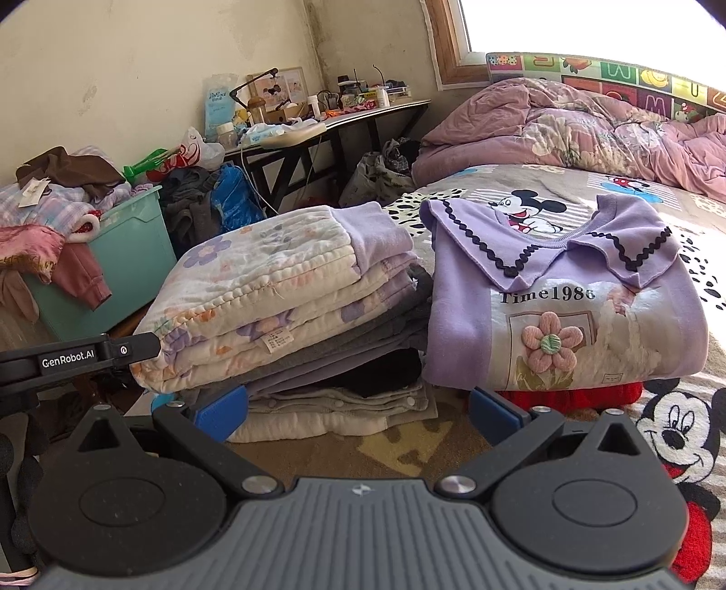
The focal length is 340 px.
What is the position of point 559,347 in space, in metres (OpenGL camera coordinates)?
(0.134, -0.027, -0.197)

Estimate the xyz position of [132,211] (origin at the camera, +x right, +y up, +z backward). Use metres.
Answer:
(-0.598, 0.252, -0.719)

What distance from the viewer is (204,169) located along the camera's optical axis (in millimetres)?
958

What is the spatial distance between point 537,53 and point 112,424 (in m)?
1.646

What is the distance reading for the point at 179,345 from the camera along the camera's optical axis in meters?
0.223

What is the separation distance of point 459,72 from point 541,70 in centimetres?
40.5

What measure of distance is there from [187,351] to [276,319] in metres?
0.073

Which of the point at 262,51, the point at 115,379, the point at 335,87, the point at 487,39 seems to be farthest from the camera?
the point at 335,87

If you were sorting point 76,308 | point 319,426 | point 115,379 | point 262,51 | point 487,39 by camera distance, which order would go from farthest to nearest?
1. point 262,51
2. point 487,39
3. point 115,379
4. point 76,308
5. point 319,426

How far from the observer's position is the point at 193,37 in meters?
1.014

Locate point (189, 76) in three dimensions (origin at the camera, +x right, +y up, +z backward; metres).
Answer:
(-0.739, 1.005, -1.084)

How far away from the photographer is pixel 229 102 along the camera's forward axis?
116.8cm

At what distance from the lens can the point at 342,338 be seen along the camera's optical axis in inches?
10.73

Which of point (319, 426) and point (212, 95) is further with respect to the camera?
point (212, 95)

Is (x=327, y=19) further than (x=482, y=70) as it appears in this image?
Yes

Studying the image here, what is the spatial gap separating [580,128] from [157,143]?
160.0cm

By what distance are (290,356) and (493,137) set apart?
1.161 m

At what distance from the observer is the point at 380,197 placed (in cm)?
147.3

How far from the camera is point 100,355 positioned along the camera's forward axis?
140 millimetres

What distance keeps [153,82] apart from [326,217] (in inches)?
53.57

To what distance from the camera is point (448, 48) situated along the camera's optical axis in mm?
1214

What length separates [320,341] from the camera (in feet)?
0.846

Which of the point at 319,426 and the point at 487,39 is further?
the point at 487,39
